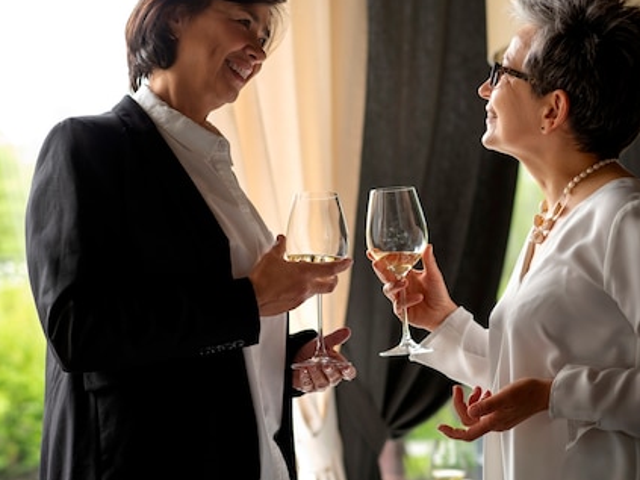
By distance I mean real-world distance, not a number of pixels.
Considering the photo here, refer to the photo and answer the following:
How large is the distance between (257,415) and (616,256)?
632 mm

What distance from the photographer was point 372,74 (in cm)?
482

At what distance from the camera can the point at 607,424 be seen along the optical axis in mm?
1832

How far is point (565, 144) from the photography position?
206cm

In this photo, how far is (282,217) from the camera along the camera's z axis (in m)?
4.08

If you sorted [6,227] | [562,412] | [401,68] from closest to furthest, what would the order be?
[562,412]
[401,68]
[6,227]

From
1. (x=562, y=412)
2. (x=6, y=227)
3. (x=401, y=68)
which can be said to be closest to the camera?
(x=562, y=412)

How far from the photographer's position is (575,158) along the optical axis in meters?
2.08

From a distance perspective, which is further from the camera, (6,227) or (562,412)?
(6,227)

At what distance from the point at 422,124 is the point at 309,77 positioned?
713 mm

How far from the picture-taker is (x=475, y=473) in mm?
6180

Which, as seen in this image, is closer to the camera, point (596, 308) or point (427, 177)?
point (596, 308)

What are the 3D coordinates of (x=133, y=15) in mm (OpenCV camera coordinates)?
(-332, -400, 2122)

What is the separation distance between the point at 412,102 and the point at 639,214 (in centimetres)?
314

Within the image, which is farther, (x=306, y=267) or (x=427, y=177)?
(x=427, y=177)

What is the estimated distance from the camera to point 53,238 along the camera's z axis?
1800 mm

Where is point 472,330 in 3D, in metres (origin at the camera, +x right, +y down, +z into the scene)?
(0.31, 0.18, 2.35)

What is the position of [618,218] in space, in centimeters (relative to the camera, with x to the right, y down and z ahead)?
(48, -3, 187)

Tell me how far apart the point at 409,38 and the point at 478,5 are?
41 cm

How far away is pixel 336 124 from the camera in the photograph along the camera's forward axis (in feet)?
15.1

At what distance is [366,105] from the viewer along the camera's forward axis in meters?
4.83

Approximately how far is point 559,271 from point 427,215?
3.01 m

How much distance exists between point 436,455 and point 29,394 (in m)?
8.34
